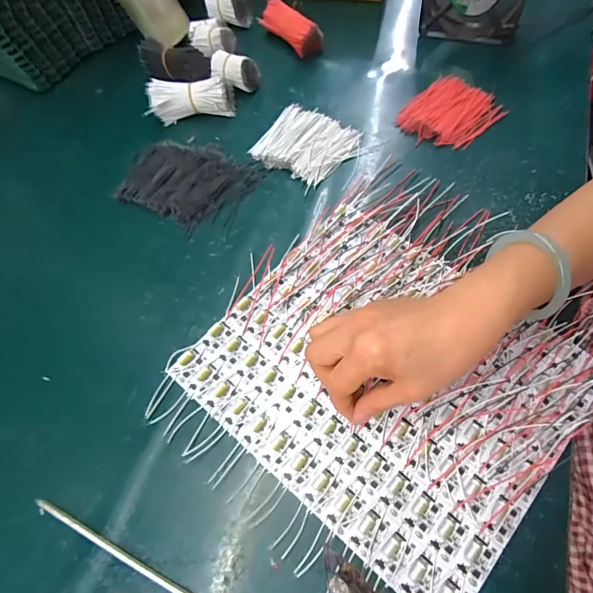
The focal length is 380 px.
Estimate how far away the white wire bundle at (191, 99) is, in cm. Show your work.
Edges: (148, 104), (234, 94)
Actual span ≈ 10.0 cm
Span in the image = sqrt((234 - 148)^2 + (104 - 94)^2) = 87 px
Distance = focal length * actual span / span in the image = 380 * 10.0 / 87 = 43.7 cm
